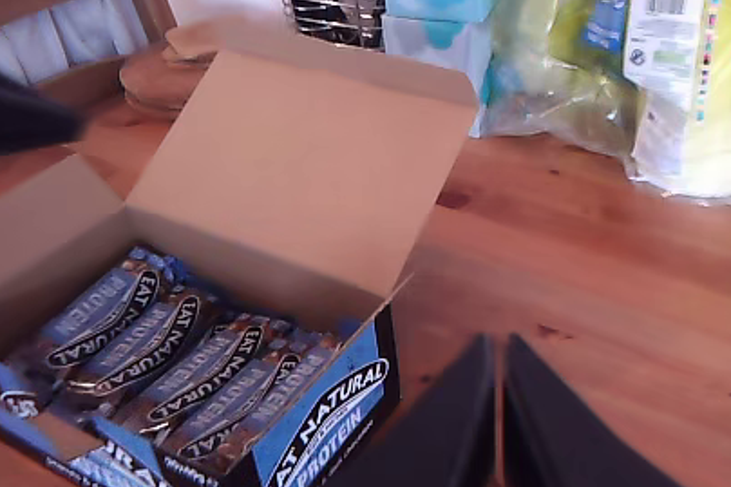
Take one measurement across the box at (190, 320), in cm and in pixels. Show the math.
Real size ≈ 34.2 cm
Opposite edges: (6, 441), (463, 142)
Size in pixels = √((463 - 6)² + (441 - 142)²) = 546 px
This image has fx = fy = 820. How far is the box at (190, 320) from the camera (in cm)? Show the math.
Distance from the camera = focal length · real size / size in pixels = 820 · 34.2 / 546 = 51.4 cm
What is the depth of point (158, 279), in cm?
58.2
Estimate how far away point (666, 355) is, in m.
0.57
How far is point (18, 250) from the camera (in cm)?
53.7
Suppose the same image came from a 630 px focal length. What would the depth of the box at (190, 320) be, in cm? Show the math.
Distance from the camera = focal length · real size / size in pixels = 630 · 34.2 / 546 = 39.5 cm
